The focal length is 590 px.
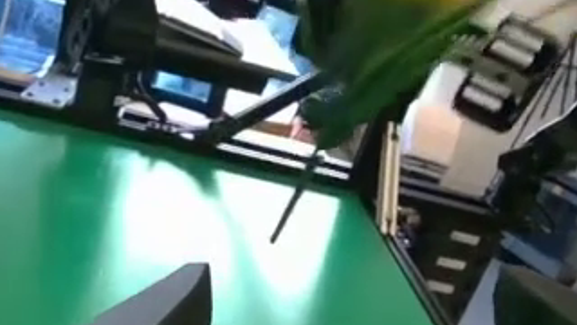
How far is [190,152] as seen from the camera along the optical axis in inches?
30.16

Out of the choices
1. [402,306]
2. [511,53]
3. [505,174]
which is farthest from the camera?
[505,174]

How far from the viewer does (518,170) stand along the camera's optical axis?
2.759 ft

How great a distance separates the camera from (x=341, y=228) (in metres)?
0.70

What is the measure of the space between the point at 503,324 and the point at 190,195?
0.57 metres

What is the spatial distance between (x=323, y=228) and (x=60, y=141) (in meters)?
0.32

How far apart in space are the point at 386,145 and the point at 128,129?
1.086 feet

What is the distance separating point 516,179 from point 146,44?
21.55 inches

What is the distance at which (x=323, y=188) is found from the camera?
2.646ft

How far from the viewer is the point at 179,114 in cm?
81.7

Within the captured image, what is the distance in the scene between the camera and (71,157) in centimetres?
64.1

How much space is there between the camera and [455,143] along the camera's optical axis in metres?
3.47

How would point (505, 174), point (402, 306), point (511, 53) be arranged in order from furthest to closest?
point (505, 174) → point (402, 306) → point (511, 53)

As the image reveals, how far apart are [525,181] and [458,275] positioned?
169 millimetres

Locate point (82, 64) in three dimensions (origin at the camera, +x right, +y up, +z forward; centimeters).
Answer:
(-24.4, 11.6, 70.3)

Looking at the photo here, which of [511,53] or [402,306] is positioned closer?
[511,53]

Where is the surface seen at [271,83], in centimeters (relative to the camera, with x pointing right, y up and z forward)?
(-3.1, 14.9, 112.8)

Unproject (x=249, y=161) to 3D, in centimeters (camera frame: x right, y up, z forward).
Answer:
(-5.1, 0.0, 78.5)

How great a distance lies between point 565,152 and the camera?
78.1 centimetres

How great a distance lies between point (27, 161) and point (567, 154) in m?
0.67

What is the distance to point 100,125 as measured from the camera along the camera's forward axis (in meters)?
0.73

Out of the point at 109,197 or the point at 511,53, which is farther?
the point at 109,197
